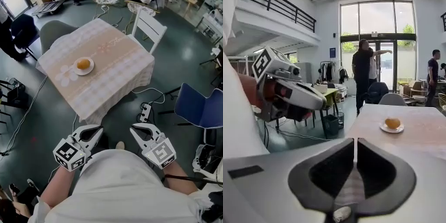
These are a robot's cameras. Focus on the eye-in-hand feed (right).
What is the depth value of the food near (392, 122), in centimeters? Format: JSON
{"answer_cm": 54.0}
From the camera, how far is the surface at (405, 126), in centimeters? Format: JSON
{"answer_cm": 55.7}
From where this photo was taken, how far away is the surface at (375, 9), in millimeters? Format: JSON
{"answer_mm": 3021}
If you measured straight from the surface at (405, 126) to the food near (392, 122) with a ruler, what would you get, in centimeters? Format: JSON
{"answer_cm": 10.9}
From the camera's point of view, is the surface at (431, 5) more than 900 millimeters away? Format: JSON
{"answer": true}
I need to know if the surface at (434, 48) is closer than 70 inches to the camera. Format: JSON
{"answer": false}
